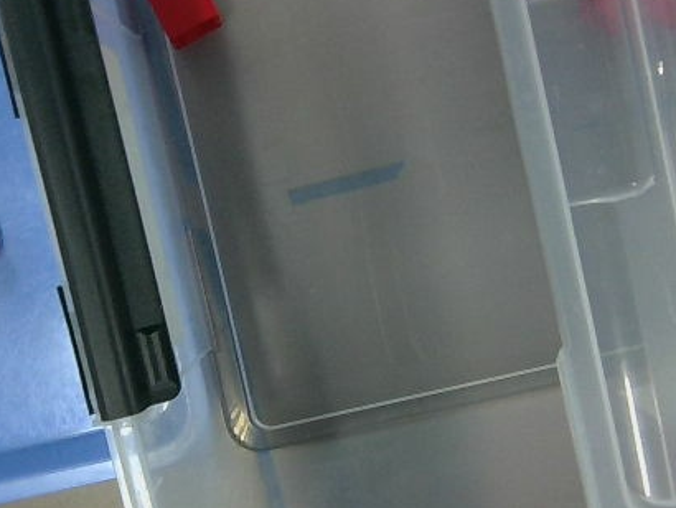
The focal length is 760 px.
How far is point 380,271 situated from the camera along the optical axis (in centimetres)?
47.4

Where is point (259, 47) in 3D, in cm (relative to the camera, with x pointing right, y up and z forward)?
(-4.7, 12.4, 46.0)

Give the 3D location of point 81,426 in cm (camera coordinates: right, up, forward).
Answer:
(-15.9, -10.7, 46.8)

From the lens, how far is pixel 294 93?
1.519ft

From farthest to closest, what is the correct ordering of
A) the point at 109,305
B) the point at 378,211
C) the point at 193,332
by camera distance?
the point at 378,211 → the point at 193,332 → the point at 109,305

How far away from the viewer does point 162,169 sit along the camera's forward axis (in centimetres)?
44.3

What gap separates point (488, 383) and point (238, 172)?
205mm

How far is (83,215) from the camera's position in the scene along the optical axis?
0.950ft

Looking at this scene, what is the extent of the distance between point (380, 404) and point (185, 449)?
0.507ft

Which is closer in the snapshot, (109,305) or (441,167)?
(109,305)

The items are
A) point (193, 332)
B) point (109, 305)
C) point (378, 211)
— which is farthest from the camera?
point (378, 211)

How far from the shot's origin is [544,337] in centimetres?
48.6

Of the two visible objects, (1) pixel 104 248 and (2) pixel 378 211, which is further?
(2) pixel 378 211

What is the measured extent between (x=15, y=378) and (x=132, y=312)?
0.21 metres

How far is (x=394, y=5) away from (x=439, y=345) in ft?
0.69

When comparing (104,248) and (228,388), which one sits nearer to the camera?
(104,248)

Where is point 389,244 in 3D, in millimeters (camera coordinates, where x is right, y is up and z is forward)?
(32, 6, 474)

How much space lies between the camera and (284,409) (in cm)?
47.5

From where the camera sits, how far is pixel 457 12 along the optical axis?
1.538 feet

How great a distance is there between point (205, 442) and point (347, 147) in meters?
0.19

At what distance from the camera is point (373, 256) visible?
473mm

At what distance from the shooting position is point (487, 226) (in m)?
0.48

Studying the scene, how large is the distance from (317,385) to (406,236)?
108mm
